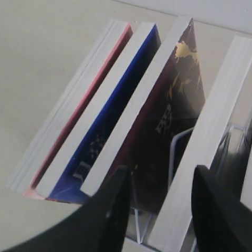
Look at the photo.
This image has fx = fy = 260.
gripper cam: up or down to line up with the blue book at (109, 110)? Return JSON.
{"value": "up"}
How much lateral travel brings the tool tip in line with the blue book at (109, 110) in mm? Return JSON. Positive means right.
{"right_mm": -37}
Report the distance the blue book at (109, 110) lies ahead of the fingertips along the gripper's heading. Report lengths in mm. Return JSON.
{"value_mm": 74}
